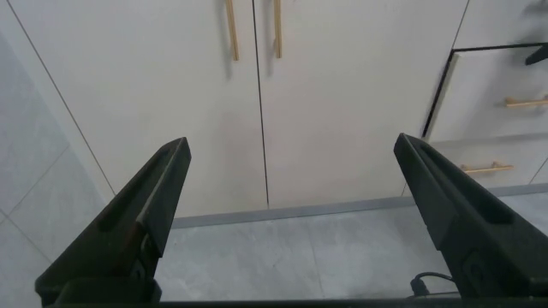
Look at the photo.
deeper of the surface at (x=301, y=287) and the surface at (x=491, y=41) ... The surface at (x=301, y=287)
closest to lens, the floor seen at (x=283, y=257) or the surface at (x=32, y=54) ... The surface at (x=32, y=54)
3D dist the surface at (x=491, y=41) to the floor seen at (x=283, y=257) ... 75.9 cm
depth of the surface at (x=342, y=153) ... 74.3 cm
